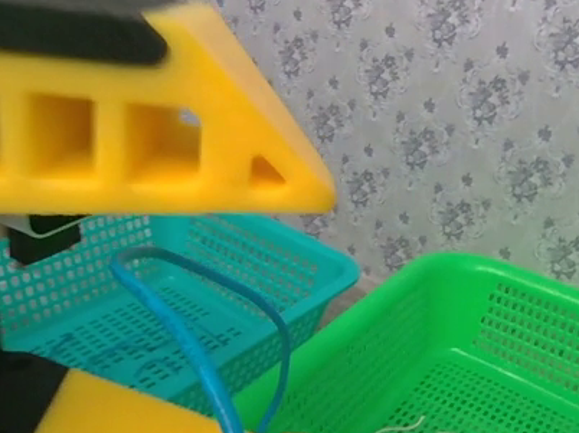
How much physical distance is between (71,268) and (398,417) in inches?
12.99

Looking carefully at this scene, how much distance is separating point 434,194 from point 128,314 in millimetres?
346

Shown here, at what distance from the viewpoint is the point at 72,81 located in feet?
0.207

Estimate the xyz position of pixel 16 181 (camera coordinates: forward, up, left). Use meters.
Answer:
(0.066, 0.004, 0.032)

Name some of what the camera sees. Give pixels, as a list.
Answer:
- thin blue cable (187, 340)

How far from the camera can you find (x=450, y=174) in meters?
0.602

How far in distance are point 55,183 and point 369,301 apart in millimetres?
396

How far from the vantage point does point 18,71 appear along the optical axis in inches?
2.39

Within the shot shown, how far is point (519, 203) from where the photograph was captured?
56.9 centimetres

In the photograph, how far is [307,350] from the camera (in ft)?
1.246

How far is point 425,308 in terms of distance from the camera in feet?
1.700

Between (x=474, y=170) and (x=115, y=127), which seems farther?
(x=474, y=170)

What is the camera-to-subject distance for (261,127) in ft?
0.243

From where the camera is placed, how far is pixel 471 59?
0.557 meters

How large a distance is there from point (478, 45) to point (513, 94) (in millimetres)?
57

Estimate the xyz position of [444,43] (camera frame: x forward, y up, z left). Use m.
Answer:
(0.568, 0.169, -0.152)

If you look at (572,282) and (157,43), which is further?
(572,282)

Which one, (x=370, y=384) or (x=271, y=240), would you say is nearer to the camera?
(x=370, y=384)
